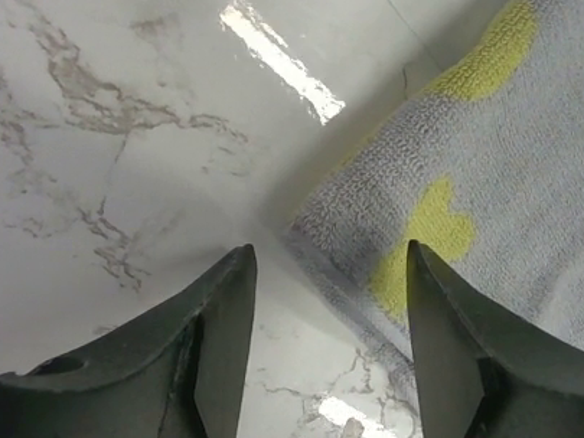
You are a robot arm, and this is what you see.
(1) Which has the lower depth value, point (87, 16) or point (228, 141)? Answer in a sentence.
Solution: Of point (87, 16) and point (228, 141), nearest the camera position is point (87, 16).
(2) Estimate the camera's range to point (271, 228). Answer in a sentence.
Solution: The camera sees point (271, 228) at a depth of 158 millimeters.
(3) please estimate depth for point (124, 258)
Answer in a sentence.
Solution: From the viewpoint of this photo, point (124, 258) is 145 millimeters away.
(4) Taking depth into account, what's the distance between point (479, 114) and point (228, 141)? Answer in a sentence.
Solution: Between point (479, 114) and point (228, 141), the distance is 70 millimeters.
